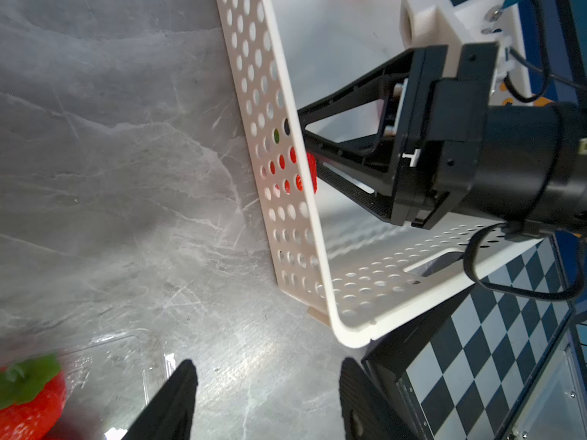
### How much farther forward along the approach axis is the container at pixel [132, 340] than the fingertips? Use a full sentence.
Along where the gripper points, the separation between its tips and the container at pixel [132, 340] is 57 millimeters.

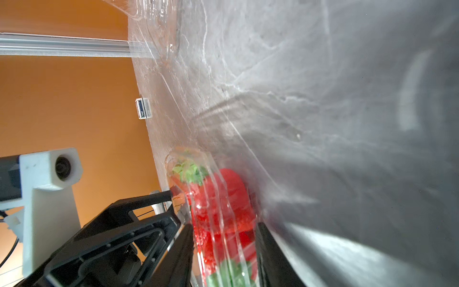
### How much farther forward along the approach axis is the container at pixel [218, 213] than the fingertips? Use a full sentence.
Along where the gripper points, the separation between its tips and the container at pixel [218, 213] is 12 millimeters.

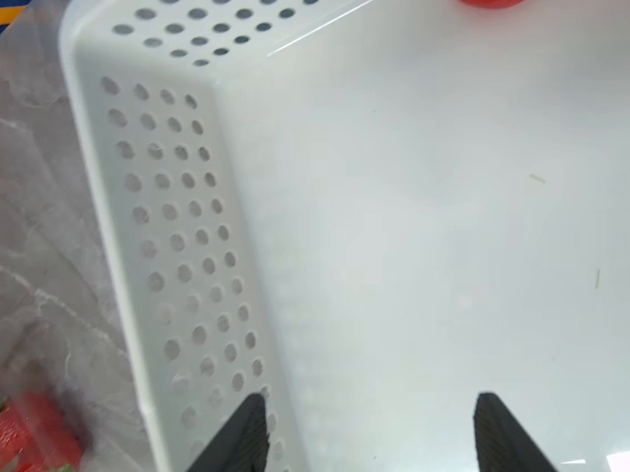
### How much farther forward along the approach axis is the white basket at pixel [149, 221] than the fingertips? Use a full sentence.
Along where the gripper points, the separation between its tips and the white basket at pixel [149, 221] is 89 millimeters.

